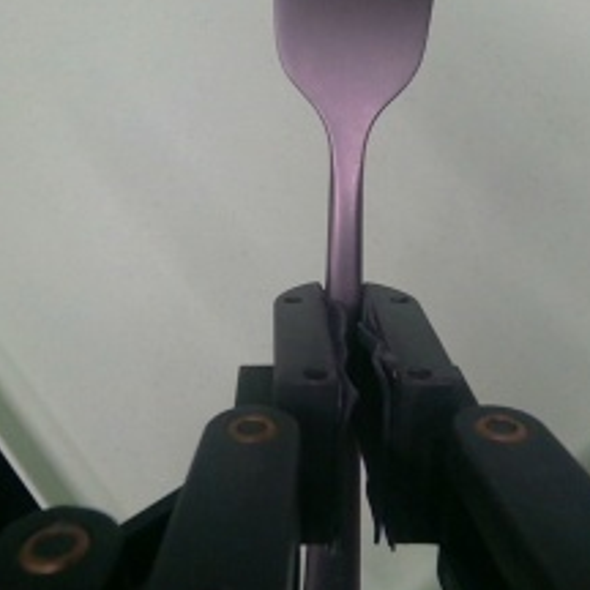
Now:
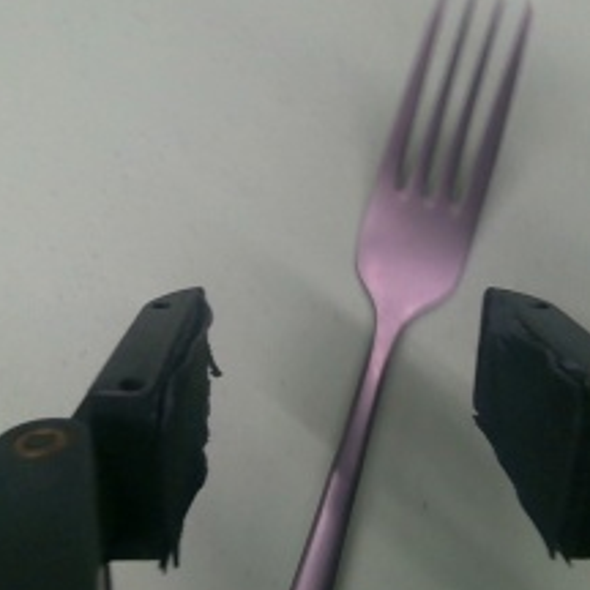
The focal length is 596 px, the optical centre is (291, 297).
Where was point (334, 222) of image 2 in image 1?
[430, 192]
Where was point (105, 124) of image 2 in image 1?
[278, 99]
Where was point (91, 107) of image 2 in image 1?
[270, 86]
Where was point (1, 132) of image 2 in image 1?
[203, 94]
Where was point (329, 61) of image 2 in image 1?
[444, 80]
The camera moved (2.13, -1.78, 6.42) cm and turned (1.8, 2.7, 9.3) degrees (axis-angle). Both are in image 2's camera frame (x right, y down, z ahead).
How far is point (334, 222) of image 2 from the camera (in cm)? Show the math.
In image 1: (430, 192)
Lens distortion: small
Corrected for the turn = (430, 192) rotated by (-1.8, -2.7, -9.3) degrees = (383, 194)
Disparity in x = 383 - 334 = 49 px
Pixels from centre = 383 - 291 = 92 px
Depth = (focal length * move right - pixels from centre * move ahead) / disparity = (596 * 2.13 - 92 * 6.42) / 49 = (1269.48 - 590.64) / 49 = 678.84 / 49 = 13.9 cm
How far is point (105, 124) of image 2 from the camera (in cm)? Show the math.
In image 1: (278, 99)
Lens distortion: small
Corrected for the turn = (278, 99) rotated by (-1.8, -2.7, -9.3) degrees = (220, 126)
Disparity in x = 220 - 105 = 115 px
Pixels from centre = 220 - 291 = -71 px
Depth = (focal length * move right - pixels from centre * move ahead) / disparity = (596 * 2.13 - (-71) * 6.42) / 115 = (1269.48 - (-455.82)) / 115 = 1725.3 / 115 = 15.0 cm
